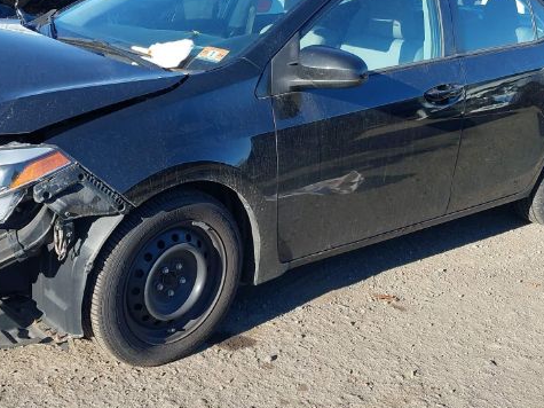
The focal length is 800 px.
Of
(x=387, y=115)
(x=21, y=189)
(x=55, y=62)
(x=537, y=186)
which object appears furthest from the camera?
(x=537, y=186)

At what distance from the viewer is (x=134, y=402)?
3.15m

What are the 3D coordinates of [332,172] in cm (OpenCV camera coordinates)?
(28, -15, 366)

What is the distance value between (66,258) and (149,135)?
56 cm

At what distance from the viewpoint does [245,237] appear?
3.53 m

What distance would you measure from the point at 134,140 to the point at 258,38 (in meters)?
0.85

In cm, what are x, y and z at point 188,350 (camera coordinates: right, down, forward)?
(-37, 63, 348)

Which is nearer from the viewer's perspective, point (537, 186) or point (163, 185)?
point (163, 185)

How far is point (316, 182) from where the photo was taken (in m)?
3.61

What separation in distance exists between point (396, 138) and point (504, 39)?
117cm

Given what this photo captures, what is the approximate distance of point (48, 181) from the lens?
2773mm

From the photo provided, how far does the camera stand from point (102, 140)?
2.93 metres

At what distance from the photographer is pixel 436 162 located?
417 centimetres

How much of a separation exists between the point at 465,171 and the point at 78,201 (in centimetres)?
233

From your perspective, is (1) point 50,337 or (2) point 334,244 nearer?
(1) point 50,337

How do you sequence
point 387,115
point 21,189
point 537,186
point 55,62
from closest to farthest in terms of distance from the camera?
point 21,189
point 55,62
point 387,115
point 537,186

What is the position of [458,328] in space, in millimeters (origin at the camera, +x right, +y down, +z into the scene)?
(916, 610, 4049)

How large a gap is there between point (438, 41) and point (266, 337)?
5.79ft

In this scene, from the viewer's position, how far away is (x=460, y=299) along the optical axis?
4.36 metres

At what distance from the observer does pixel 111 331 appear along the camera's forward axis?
314 cm

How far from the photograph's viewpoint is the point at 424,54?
410 cm

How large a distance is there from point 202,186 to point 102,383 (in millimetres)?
900
